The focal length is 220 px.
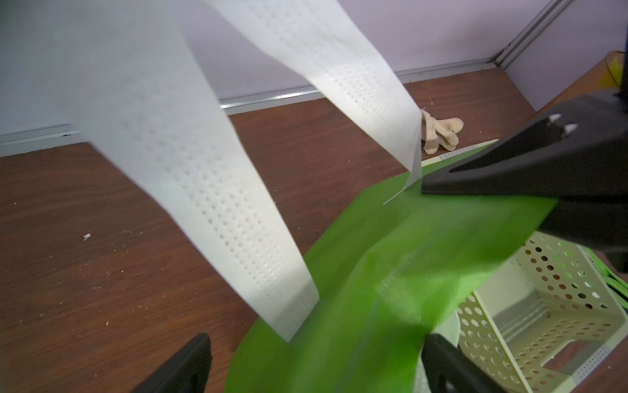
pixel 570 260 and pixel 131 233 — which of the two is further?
pixel 570 260

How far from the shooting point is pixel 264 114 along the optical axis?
0.400 m

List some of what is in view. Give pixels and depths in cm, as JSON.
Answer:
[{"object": "white dotted strap handle", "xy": [203, 190], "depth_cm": 6.1}, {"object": "cream cloth glove", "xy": [441, 132], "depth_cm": 43.8}]

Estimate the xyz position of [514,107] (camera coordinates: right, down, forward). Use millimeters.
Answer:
(510, -250, 557)

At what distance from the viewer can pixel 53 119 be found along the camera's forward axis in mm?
311

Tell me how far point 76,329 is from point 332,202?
1.145ft

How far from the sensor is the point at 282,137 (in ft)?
1.279

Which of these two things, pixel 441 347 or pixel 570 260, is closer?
pixel 441 347

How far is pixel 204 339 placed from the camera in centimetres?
8.8

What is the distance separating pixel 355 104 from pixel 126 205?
34.4 centimetres

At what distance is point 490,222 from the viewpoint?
0.095m

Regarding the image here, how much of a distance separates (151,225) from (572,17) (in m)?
0.919

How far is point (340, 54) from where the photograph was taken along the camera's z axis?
0.297 feet

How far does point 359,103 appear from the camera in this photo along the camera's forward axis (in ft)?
0.341

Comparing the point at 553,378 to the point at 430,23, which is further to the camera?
the point at 430,23

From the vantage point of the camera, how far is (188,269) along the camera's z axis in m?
0.288

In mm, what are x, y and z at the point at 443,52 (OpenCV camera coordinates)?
(306, -354, 518)

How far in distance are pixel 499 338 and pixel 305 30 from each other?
0.332 m
